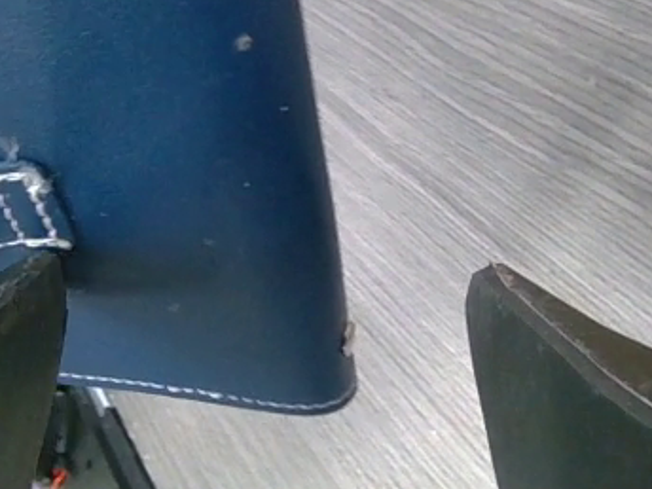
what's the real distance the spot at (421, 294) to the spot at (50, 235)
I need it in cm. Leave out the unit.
20.6
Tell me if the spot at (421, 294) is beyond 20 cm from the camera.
Yes
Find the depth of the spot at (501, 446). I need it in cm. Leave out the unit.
13.1
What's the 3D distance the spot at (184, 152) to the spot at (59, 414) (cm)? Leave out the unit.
42.6
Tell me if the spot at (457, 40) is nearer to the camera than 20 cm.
No
